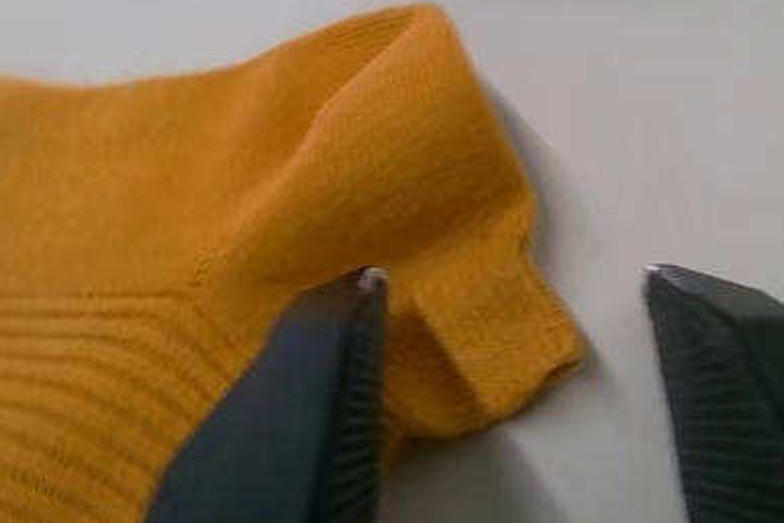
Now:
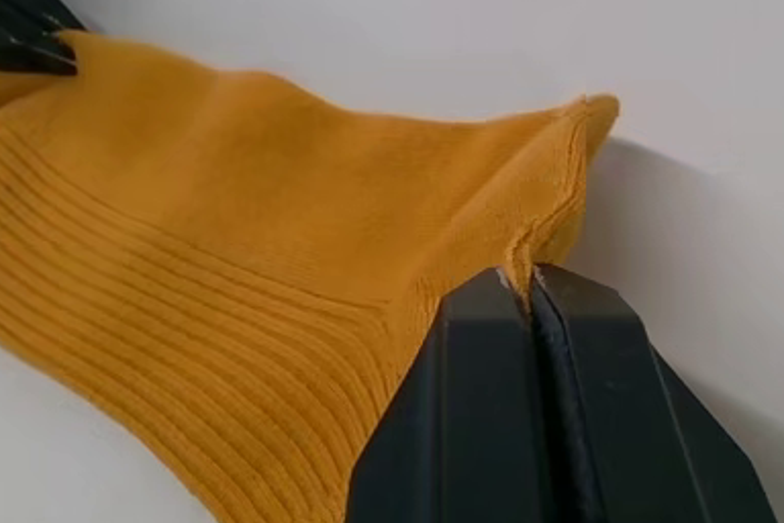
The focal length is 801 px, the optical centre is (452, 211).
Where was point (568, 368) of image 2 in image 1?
on the gripper
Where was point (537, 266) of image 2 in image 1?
on the gripper
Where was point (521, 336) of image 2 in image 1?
on the gripper
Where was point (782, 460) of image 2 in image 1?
out of view
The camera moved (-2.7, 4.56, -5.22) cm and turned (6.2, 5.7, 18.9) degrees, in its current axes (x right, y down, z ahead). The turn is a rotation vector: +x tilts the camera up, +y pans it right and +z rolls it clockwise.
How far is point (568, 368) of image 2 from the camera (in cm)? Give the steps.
Same point in image 1: it moves with the camera, so can't triangulate
Depth ≈ 6.9 cm
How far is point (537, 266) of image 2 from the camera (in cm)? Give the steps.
Same point in image 1: it moves with the camera, so can't triangulate
Depth ≈ 10.0 cm
